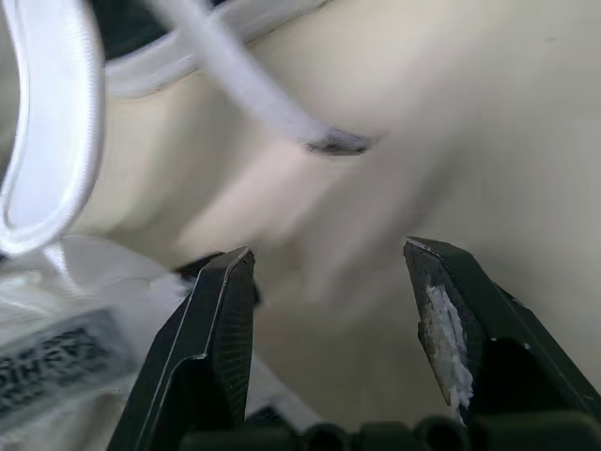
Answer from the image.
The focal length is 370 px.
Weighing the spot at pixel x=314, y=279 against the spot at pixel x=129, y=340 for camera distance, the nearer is the spot at pixel x=129, y=340.
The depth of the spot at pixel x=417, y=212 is 11.4 centimeters.
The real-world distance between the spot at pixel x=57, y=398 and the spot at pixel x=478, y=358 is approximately 8.4 centimeters.
